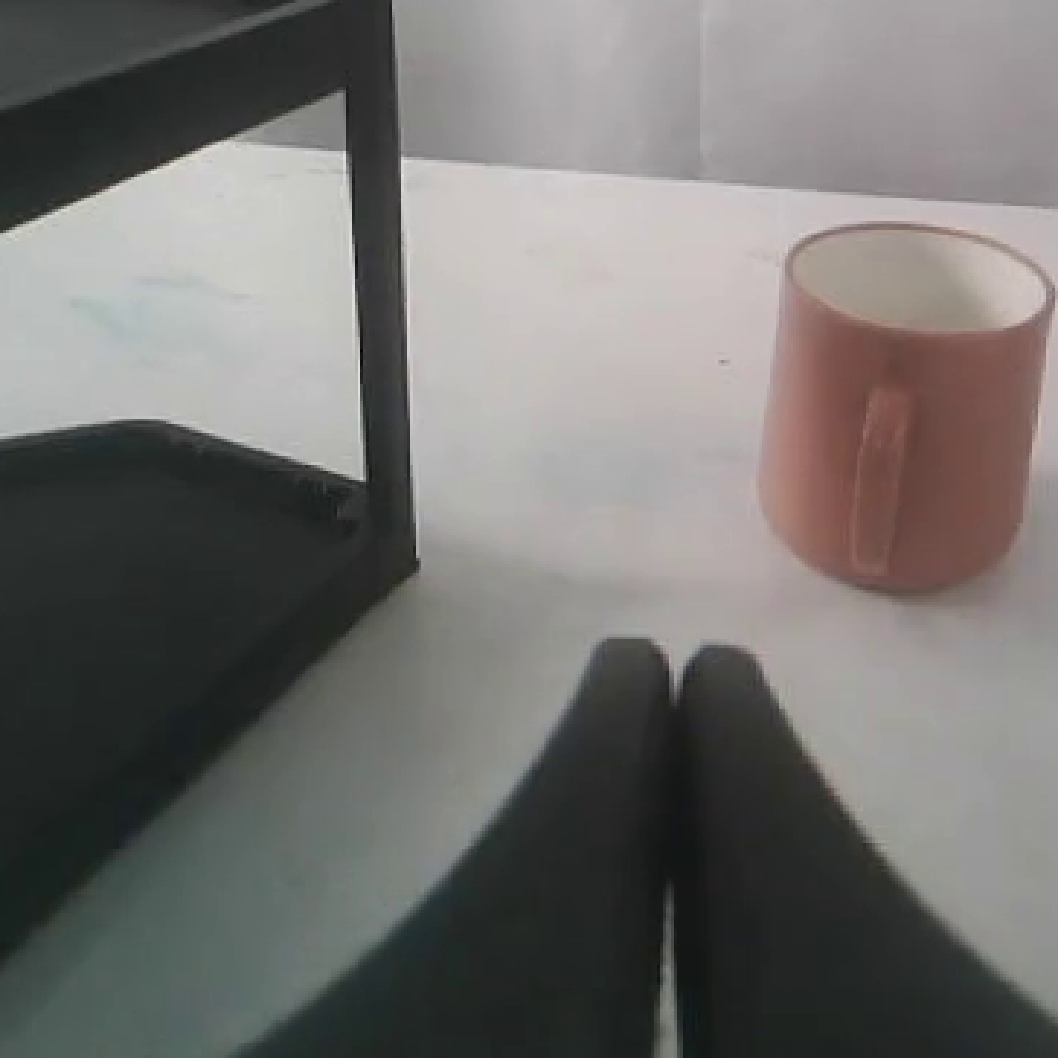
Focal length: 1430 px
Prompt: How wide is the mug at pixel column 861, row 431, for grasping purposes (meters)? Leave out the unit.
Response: 0.080

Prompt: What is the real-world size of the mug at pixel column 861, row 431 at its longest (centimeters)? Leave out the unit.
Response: 11.8

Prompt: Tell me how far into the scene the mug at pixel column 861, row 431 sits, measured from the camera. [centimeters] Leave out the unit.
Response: 40.8

